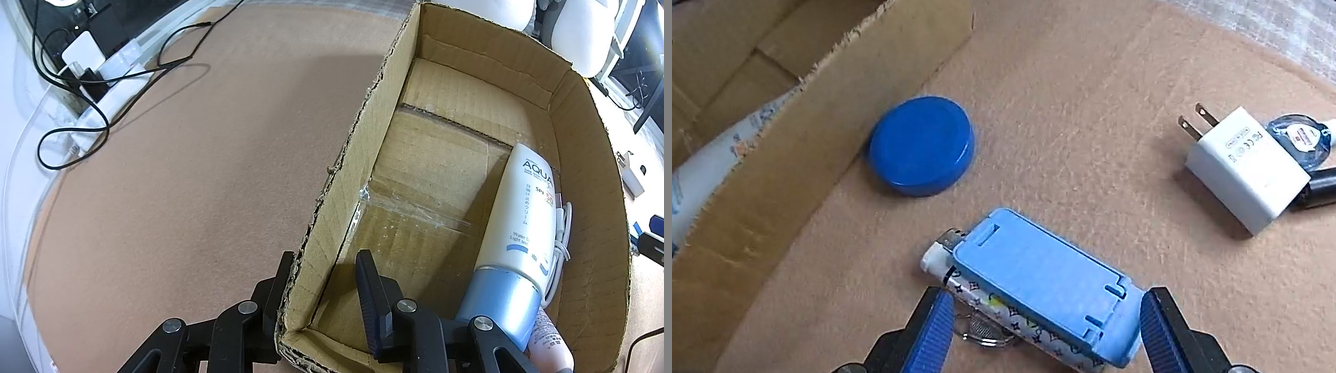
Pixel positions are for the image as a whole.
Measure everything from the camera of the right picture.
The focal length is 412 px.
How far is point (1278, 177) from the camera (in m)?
0.15
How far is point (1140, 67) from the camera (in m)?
0.21
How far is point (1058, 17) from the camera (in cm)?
23.1
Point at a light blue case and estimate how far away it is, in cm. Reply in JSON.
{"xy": [1043, 279], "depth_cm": 15.0}
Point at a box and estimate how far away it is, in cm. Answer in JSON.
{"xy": [884, 41], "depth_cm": 16.0}
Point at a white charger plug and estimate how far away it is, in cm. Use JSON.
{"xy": [1242, 167], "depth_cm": 15.6}
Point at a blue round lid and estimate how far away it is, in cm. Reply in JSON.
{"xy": [921, 145], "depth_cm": 18.1}
